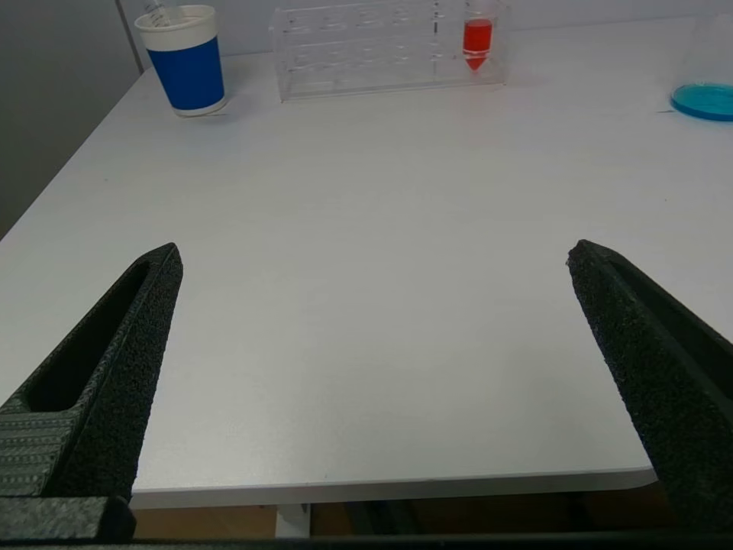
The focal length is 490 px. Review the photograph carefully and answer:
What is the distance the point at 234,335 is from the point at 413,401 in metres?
0.11

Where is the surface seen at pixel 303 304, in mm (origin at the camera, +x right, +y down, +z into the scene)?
(-39, 18, 299)

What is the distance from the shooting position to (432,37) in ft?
2.00

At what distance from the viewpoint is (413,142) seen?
438 millimetres

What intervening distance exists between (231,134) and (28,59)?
49.2 centimetres

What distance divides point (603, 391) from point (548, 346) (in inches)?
1.35

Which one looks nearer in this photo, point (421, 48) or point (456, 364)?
point (456, 364)

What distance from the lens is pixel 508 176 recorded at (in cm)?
38.8

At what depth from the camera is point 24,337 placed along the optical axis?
0.29m

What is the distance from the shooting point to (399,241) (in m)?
0.34

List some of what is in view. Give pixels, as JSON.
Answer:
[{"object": "beaker", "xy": [721, 73]}]

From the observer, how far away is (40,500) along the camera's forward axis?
5.9 cm

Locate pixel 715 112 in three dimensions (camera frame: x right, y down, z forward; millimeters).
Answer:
(298, -139, 432)

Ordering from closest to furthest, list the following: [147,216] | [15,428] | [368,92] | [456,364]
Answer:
[15,428] → [456,364] → [147,216] → [368,92]

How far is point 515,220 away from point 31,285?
33.8 centimetres

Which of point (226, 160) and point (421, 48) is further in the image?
point (421, 48)

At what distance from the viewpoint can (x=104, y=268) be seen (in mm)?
336

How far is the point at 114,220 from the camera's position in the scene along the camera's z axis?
378 millimetres
